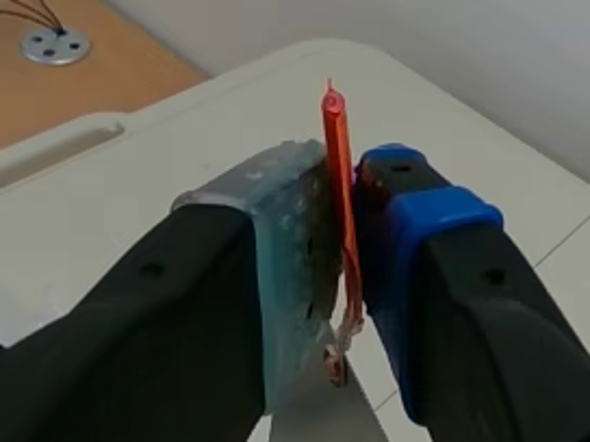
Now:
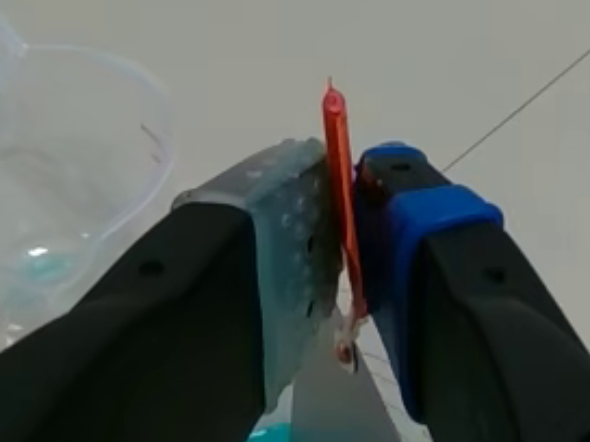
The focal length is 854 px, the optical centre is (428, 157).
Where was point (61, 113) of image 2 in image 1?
hidden
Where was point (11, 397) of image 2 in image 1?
on the gripper
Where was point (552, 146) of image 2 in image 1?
hidden
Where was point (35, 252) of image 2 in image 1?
out of view
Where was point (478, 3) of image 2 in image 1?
hidden
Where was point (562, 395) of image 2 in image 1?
on the gripper
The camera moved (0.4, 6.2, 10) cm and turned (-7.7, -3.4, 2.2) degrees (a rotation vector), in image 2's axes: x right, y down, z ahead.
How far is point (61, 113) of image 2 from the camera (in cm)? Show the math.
Same point in image 1: hidden, so can't triangulate
Depth ≈ 36.9 cm
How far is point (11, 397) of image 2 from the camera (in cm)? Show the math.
Same point in image 1: it moves with the camera, so can't triangulate
Depth ≈ 6.8 cm
